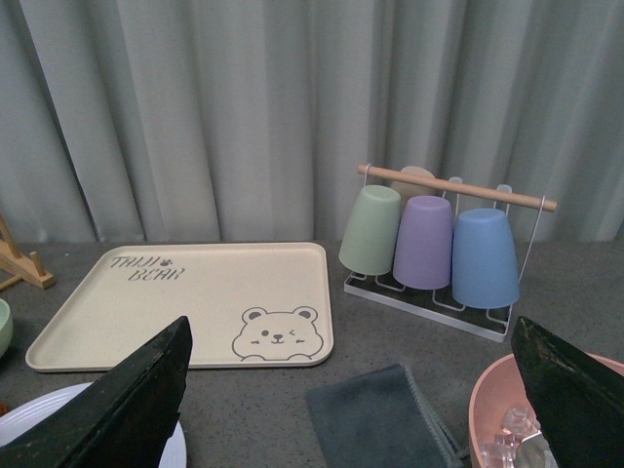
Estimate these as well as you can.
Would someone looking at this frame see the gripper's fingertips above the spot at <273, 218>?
No
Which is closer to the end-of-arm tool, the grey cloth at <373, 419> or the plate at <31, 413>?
The grey cloth
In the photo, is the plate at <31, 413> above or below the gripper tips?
Below
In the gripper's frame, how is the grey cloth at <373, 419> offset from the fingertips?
Right: 2.1 inches, down: 11.3 inches, forward: 6.8 inches
